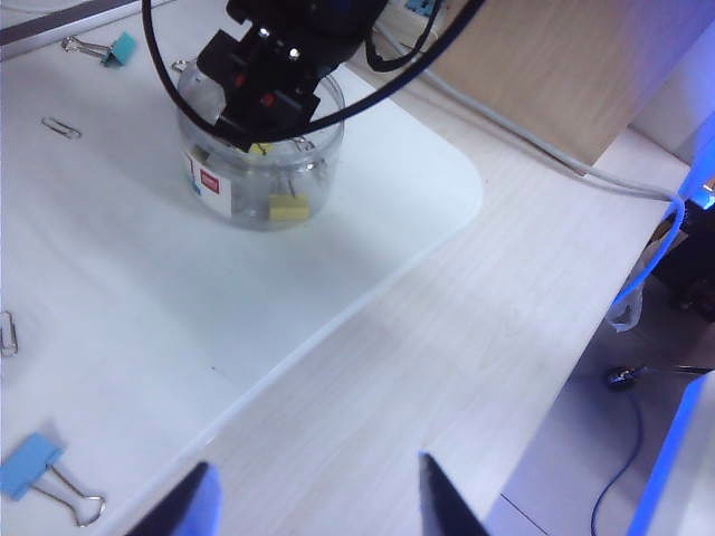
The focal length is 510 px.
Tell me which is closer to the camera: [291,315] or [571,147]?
[291,315]

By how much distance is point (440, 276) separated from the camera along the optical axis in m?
0.413

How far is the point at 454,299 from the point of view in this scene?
1.324 feet

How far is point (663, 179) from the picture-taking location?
541mm

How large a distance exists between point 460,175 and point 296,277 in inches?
6.34

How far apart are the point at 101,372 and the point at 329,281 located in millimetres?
135

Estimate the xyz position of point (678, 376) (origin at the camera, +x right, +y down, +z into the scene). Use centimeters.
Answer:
(81.4, 28.1, 133.2)

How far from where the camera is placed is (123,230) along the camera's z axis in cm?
30.7

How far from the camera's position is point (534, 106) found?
0.500 m

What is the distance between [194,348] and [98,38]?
0.874 ft

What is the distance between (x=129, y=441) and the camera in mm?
249

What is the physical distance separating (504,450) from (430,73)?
0.389 metres

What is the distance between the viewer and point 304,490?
308 millimetres

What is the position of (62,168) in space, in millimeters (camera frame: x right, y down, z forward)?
(-192, -64, 321)

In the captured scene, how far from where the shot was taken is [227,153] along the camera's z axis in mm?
286

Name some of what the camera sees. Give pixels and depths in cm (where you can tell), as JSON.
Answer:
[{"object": "bright blue clip", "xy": [34, 469], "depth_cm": 22.9}, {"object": "teal clip", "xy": [112, 48], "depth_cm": 37.0}, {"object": "round transparent plastic box", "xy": [223, 145]}]

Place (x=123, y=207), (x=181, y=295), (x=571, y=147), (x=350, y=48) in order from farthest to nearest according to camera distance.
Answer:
(x=571, y=147) → (x=123, y=207) → (x=181, y=295) → (x=350, y=48)

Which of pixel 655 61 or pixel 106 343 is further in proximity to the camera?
pixel 655 61
